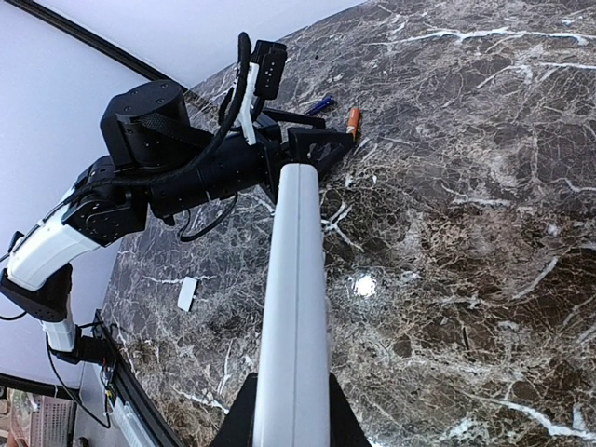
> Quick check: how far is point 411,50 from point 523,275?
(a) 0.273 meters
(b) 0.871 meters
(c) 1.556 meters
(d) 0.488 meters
(a)
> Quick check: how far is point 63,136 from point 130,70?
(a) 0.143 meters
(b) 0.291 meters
(b)
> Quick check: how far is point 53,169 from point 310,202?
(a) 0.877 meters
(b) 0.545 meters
(a)
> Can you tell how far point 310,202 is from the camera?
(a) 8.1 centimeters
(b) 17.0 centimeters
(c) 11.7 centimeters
(c)
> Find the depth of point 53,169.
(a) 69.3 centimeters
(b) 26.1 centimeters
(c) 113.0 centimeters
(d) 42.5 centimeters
(a)
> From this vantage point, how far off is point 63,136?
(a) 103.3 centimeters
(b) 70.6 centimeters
(b)
